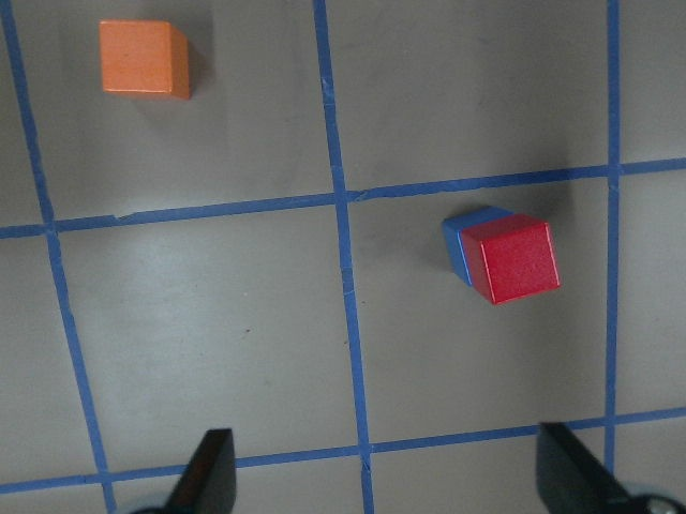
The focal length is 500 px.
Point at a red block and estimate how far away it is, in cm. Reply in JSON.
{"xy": [517, 257], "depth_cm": 34.0}
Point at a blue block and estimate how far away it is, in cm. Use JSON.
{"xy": [459, 227], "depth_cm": 39.1}
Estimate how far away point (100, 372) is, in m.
0.45
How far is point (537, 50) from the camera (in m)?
0.41
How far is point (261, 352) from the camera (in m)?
0.45
